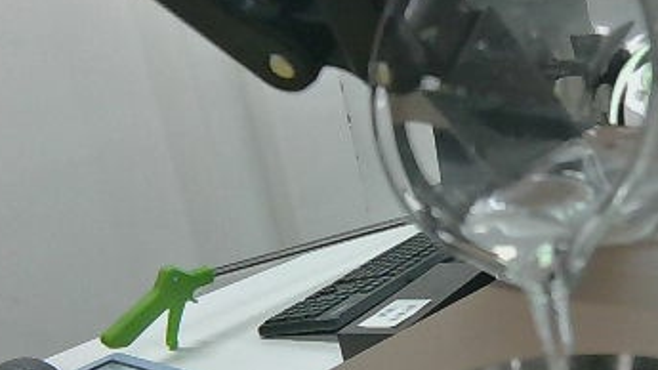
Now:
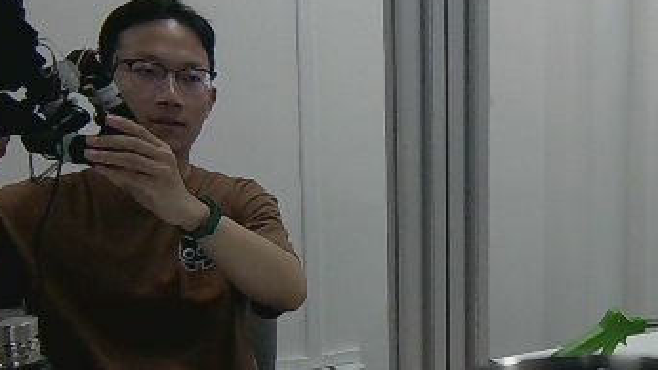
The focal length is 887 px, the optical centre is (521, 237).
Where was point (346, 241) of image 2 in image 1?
out of view
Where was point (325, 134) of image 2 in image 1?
out of view
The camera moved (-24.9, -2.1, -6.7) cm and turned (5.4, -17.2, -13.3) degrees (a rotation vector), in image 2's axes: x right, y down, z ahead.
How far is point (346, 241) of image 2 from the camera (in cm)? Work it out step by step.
In image 1: out of view, so can't triangulate
Estimated depth ~ 258.2 cm
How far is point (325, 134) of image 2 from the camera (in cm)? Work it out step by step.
In image 1: out of view, so can't triangulate
Estimated depth ~ 251.1 cm
